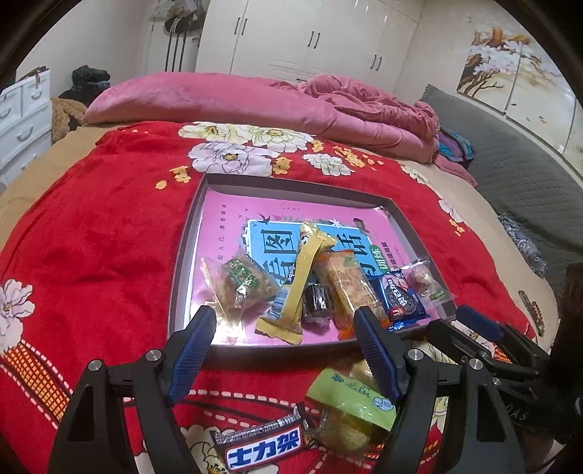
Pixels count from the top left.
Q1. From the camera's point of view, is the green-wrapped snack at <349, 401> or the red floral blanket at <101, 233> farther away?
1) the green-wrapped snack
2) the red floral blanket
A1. 2

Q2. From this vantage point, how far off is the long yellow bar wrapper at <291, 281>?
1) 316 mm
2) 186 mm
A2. 2

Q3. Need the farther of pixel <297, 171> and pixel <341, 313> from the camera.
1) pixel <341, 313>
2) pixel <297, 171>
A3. 2

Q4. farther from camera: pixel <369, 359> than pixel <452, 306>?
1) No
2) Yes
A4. 1

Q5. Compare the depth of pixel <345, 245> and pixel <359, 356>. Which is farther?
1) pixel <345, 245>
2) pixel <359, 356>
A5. 1

